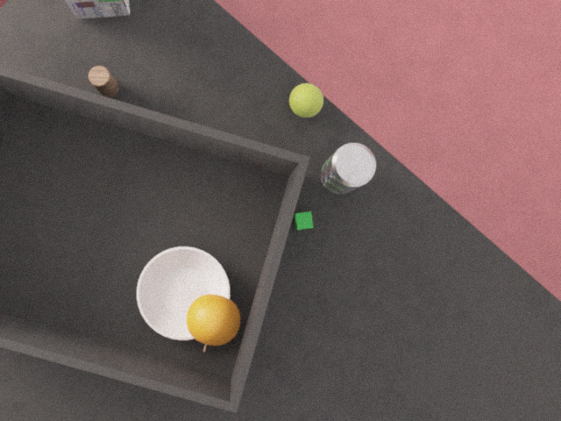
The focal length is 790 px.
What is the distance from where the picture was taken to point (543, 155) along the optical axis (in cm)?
178.2

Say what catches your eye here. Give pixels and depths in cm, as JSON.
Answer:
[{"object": "cube", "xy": [303, 220], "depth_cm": 104.7}, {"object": "ball", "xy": [306, 100], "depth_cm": 103.1}, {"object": "can", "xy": [348, 168], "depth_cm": 94.0}, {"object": "cylinder", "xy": [103, 82], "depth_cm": 98.5}]

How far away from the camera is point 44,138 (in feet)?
3.448

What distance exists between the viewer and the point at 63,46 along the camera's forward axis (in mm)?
1061

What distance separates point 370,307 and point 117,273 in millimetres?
343

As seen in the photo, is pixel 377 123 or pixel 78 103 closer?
pixel 78 103

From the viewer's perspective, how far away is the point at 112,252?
1.049m

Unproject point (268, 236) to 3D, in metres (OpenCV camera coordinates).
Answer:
(-0.016, 0.035, 1.062)

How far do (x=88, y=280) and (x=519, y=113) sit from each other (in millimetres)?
1129

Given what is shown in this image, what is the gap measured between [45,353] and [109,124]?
0.330 meters

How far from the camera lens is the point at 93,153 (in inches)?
41.48

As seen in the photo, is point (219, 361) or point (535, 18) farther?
point (535, 18)

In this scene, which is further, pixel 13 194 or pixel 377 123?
pixel 377 123

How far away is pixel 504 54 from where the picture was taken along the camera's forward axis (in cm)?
178.9

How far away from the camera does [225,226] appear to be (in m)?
1.059

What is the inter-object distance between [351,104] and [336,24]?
0.185 meters

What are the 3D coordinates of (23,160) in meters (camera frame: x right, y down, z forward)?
(-0.342, -0.067, 1.048)

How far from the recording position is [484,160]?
1774 mm
